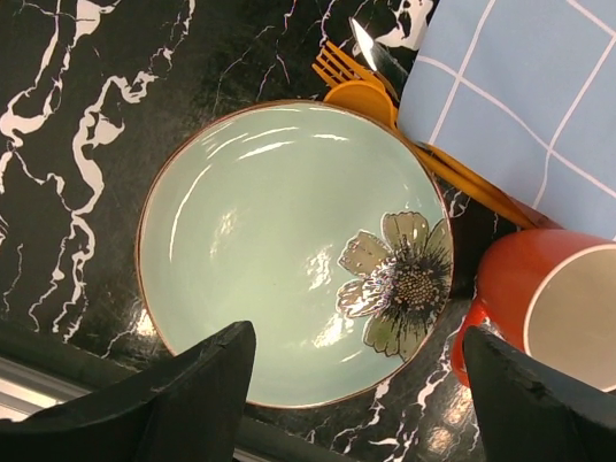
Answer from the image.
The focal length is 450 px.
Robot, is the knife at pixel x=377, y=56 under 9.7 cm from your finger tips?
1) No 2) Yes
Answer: 1) No
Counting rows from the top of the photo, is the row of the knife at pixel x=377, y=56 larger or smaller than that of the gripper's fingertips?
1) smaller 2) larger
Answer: 1) smaller
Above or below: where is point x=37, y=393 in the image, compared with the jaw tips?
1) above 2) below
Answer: 2) below
